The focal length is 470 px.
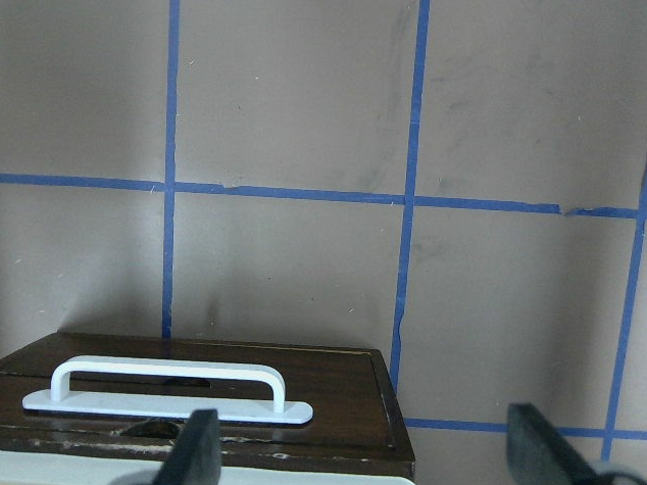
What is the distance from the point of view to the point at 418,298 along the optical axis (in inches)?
19.42

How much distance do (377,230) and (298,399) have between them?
0.622 ft

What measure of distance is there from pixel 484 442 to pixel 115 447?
1.260ft

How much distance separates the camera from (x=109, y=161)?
482 millimetres

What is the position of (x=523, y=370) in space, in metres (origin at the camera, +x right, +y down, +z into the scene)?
(0.213, 0.136, 0.502)

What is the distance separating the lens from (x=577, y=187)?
18.73 inches

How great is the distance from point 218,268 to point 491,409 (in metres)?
0.33

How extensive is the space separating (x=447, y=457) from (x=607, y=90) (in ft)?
1.37

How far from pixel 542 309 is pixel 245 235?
0.32 meters

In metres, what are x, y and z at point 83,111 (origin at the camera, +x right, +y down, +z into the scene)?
(-0.242, -0.131, 0.475)

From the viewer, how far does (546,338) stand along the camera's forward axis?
49.7 centimetres

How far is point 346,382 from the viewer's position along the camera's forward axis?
1.358 feet

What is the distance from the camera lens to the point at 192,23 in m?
0.46

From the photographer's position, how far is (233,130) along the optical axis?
475 millimetres

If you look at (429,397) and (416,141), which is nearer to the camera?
(416,141)

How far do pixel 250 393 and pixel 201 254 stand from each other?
0.17m

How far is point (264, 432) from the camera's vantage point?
1.077ft

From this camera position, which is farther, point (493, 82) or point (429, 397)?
point (429, 397)

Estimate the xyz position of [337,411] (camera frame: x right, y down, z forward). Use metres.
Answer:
(0.011, 0.130, 0.362)

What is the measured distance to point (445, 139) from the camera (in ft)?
1.55
